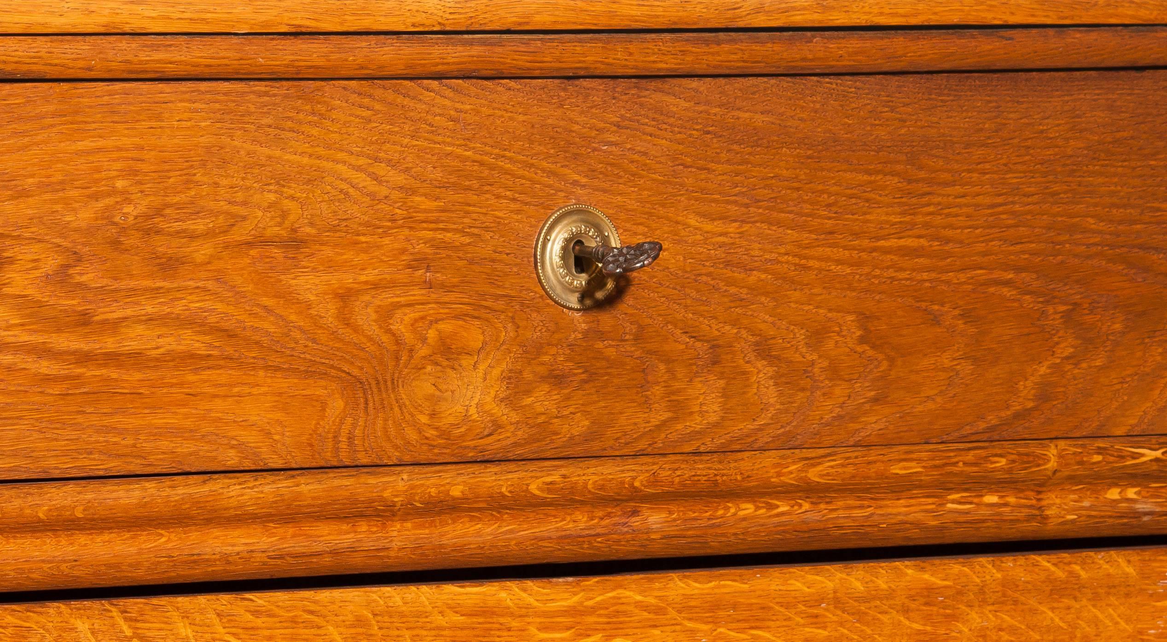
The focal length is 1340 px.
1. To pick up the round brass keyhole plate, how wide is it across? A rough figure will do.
4 cm
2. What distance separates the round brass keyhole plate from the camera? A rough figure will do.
57 cm
